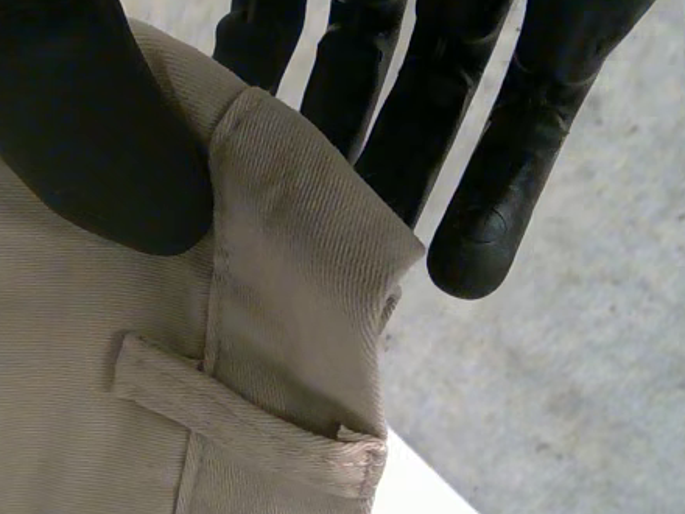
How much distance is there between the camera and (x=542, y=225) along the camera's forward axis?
2.163ft

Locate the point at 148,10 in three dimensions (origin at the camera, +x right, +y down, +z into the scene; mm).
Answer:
(-246, -313, 764)

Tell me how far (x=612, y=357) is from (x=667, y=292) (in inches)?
3.24

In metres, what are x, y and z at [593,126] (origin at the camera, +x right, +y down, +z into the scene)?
(0.248, -0.129, 0.640)

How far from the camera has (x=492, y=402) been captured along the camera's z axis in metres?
0.685

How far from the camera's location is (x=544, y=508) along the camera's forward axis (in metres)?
0.678

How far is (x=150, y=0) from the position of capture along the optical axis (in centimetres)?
76.2

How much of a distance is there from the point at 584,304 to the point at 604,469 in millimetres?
175

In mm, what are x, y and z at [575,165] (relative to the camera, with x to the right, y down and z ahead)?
(233, -91, 647)

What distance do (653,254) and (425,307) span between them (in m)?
0.229

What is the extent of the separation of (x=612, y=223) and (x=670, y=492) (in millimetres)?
279

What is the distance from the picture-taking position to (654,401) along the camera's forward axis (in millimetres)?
642

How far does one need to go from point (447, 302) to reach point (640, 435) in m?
0.233

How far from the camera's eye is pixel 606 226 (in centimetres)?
64.3

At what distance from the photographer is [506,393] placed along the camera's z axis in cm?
68.0

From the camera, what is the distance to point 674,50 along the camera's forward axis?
2.024 feet

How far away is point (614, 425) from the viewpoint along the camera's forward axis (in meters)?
0.654
